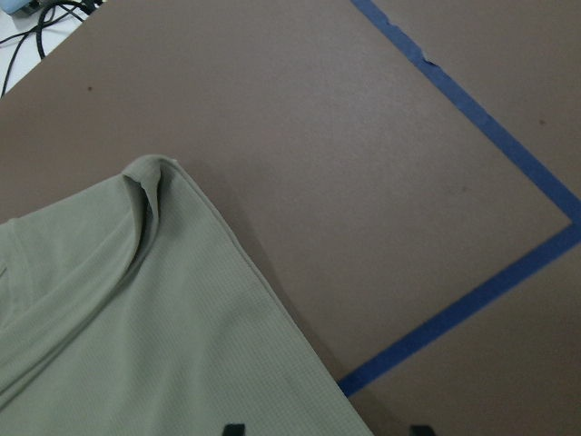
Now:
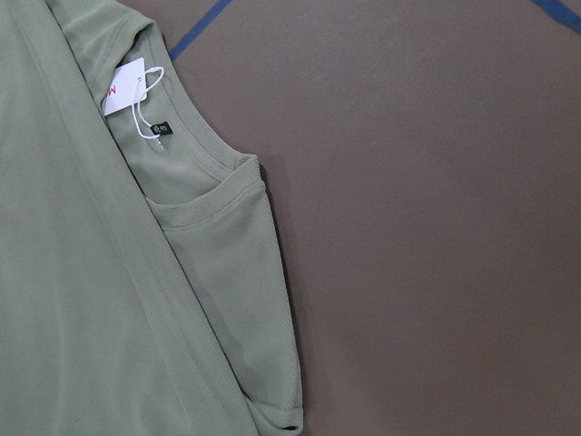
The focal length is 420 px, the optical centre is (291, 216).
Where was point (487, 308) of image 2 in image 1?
out of view
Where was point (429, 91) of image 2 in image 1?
out of view
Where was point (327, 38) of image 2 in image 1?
out of view
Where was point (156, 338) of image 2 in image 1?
out of view
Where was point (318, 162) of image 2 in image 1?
out of view
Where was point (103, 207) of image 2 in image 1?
out of view
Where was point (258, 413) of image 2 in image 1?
out of view
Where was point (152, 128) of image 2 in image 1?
out of view
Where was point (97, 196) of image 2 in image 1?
out of view
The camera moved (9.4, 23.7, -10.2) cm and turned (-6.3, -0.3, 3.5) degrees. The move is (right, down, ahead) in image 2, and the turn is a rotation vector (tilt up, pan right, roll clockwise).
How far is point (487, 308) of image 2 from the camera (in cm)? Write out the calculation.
Match in image 1: out of view, so can't triangulate
Depth ≈ 23.9 cm
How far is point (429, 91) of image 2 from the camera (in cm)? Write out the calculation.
Match in image 1: out of view, so can't triangulate
Depth ≈ 26.9 cm
